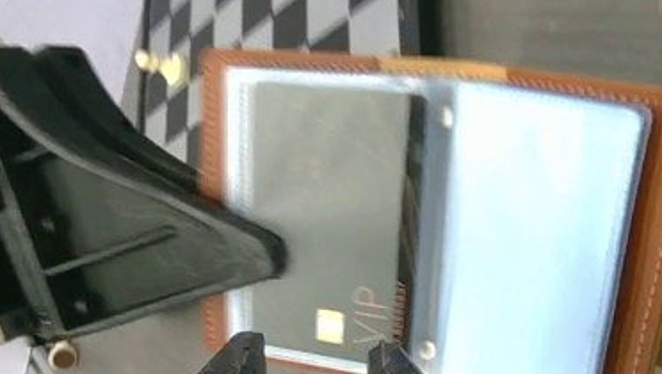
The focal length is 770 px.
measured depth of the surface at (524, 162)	19.0 cm
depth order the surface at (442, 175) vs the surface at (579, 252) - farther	the surface at (442, 175)
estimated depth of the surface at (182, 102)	55.4 cm
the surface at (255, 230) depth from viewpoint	24.1 cm
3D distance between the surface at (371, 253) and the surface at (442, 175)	3.5 cm
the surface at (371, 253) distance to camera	23.3 cm
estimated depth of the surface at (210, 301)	25.8 cm
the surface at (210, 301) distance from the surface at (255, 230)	3.5 cm
